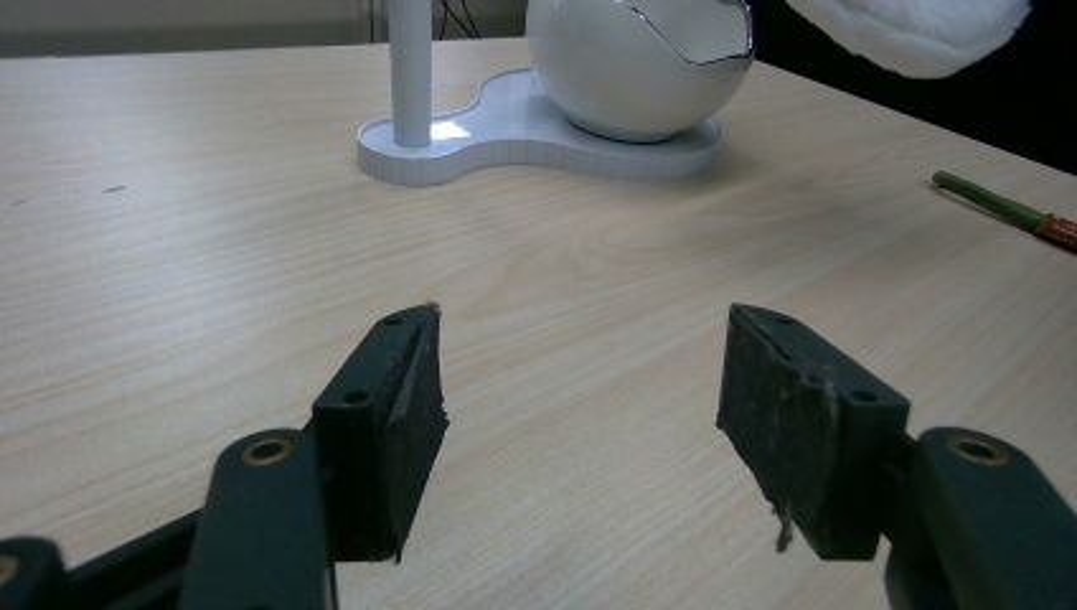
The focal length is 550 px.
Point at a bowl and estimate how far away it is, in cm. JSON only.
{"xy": [636, 62], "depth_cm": 27.6}
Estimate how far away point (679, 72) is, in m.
0.280
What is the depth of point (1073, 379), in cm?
22.9
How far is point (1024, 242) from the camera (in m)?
0.328
